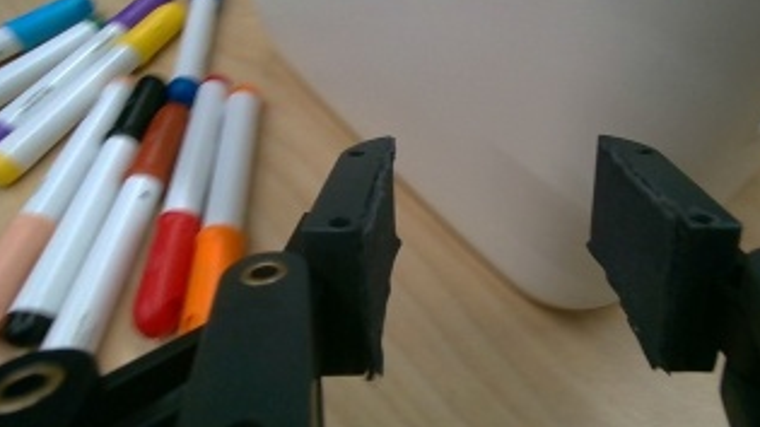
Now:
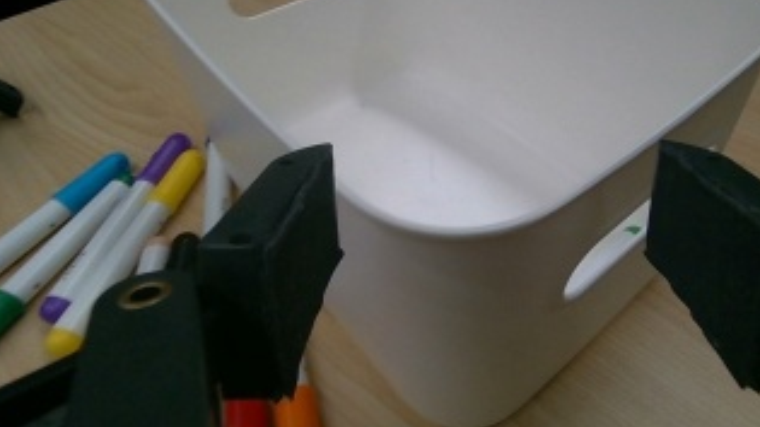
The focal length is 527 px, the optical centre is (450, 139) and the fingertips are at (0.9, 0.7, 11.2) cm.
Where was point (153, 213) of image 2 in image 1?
[121, 55]
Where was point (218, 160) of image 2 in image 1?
[202, 11]
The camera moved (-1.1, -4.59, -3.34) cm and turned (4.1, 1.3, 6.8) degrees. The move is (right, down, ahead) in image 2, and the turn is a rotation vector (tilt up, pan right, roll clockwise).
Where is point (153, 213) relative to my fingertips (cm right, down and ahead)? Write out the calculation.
Match in image 1: (121, 55)
Lens distortion: small
Without the rotation = (121, 55) rotated by (-4.1, -1.3, -6.8) degrees = (101, 133)
Shift in y = 133 − 213 = -80 px
Pixels from centre = 133 − 139 = -6 px
Depth = (focal length × move down − pixels from centre × move ahead) ÷ shift = (527 × (-4.59) − (-6) × (-3.34)) ÷ (-80) = (-2418.93 − 20.04) ÷ (-80) = -2438.97 ÷ (-80) = 30.5 cm
Right of the camera ≈ -17.4 cm
Down from the camera ≈ 4.3 cm
From the fingertips = (right, down, depth) − fingertips = (-17.4, 4.3, 30.5) − (0.9, 0.7, 11.2) = (-18.3, 3.6, 19.3) cm
Is that point where the fingertips would close? no
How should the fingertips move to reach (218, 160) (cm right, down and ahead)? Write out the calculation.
Match in image 1: (202, 11)
Lens distortion: small
Without the rotation = (202, 11) rotated by (-4.1, -1.3, -6.8) degrees = (179, 80)
Shift in y = 80 − 160 = -80 px
Pixels from centre = 80 − 139 = -59 px
Depth = (focal length × move down − pixels from centre × move ahead) ÷ shift = (527 × (-4.59) − (-59) × (-3.34)) ÷ (-80) = (-2418.93 − 197.06) ÷ (-80) = -2615.99 ÷ (-80) = 32.7 cm
Right of the camera = (x − centre x) × depth ÷ focal length = (218 − 450) × 32.7 ÷ 527 = -14.4 cm
Down from the camera = (y − centre y) × depth ÷ focal length = (160 − 139) × 32.7 ÷ 527 = 1.3 cm
From the fingertips = (right, down, depth) − fingertips = (-14.4, 1.3, 32.7) − (0.9, 0.7, 11.2) = (-15.3, 0.6, 21.5) cm
Is that point where the fingertips would close? no
